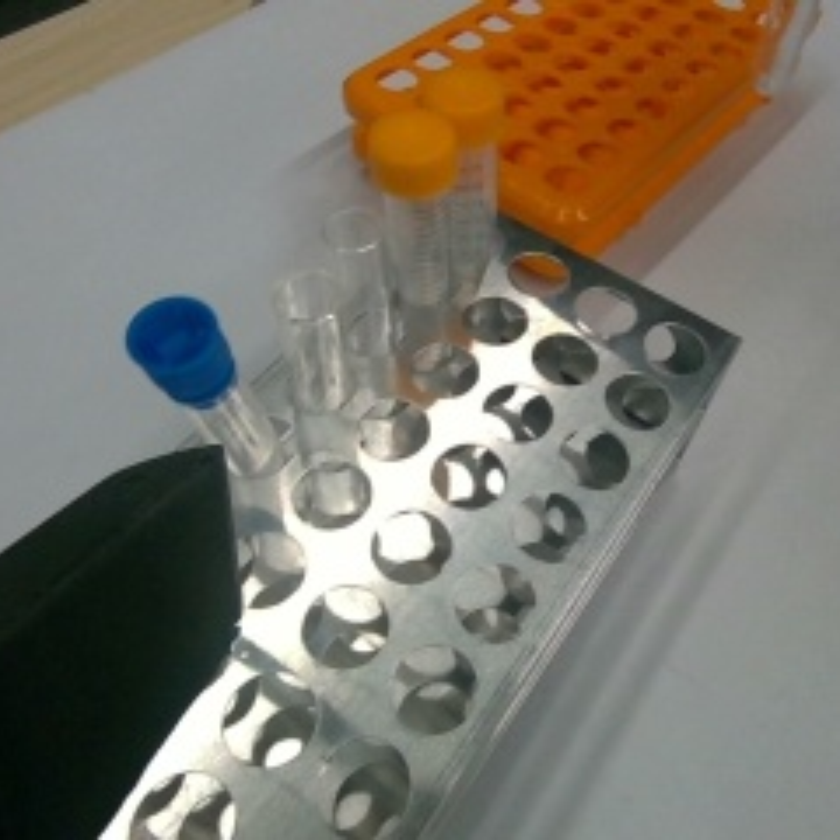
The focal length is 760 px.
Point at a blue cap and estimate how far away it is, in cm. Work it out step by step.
Location: (176, 341)
Edge pixels: (156, 302), (208, 405)
Span in pixels = sqrt((208 - 156)**2 + (405 - 302)**2) = 115 px
Actual span ~ 2.1 cm
Distance from the camera = focal length * actual span / span in pixels = 760 * 2.1 / 115 = 13.9 cm
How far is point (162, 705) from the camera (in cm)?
7.4
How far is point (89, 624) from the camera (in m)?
0.063
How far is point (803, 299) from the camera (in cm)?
34.5
